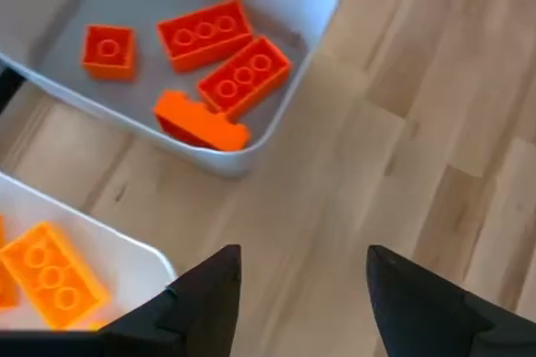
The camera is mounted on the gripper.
What's the approach distance from the fingertips to the white bin at x=118, y=256? Roughly is fine. Reply in plain English.
120 mm more.
Relative to the hand, does the white bin at x=118, y=256 fall on the left or right? Reply in plain English.
Should be left.
